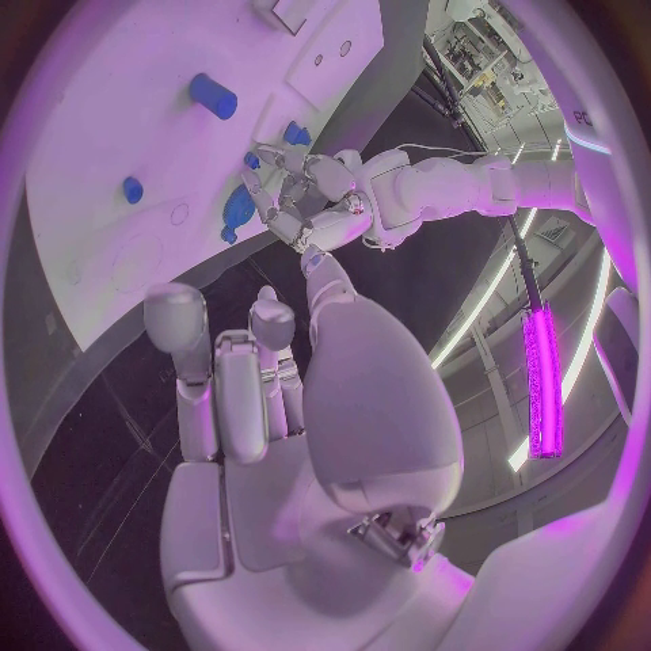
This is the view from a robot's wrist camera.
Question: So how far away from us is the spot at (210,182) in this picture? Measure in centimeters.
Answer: Approximately 16.3 cm.

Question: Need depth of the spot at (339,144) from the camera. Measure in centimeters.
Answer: Depth: 37.5 cm.

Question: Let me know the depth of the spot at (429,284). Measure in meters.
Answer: Around 1.057 m.

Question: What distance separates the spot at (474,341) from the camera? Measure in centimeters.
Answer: The camera is 209.2 cm from the spot at (474,341).

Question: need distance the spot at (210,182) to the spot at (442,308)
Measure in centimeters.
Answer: My estimate is 135.0 cm.

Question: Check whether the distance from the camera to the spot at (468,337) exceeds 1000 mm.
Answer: yes

